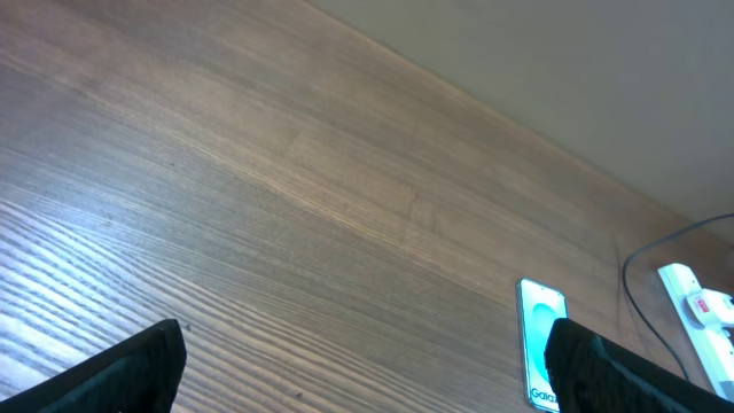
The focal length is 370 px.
<question>does the gripper need to shift left to line up with the phone</question>
<answer>no</answer>
<question>What's the approach-axis offset to the phone from the fingertips? Tell me briefly.</question>
<answer>0.285 meters or so.</answer>
